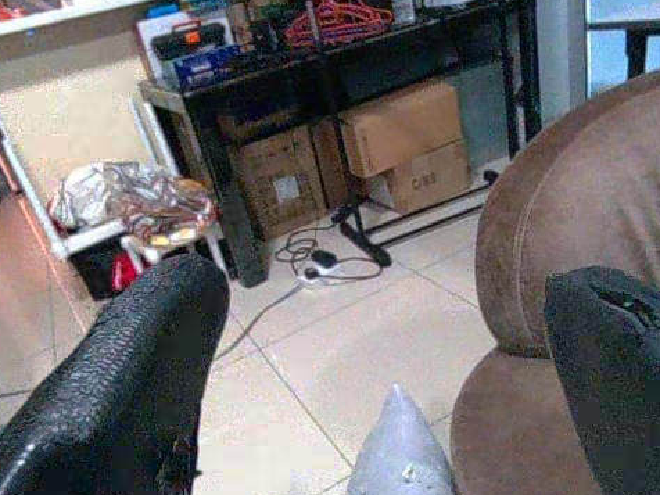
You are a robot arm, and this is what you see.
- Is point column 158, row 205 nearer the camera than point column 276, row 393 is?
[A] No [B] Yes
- A
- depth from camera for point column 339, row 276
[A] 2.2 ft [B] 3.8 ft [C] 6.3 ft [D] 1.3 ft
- C
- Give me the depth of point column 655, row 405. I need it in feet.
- 0.2 ft
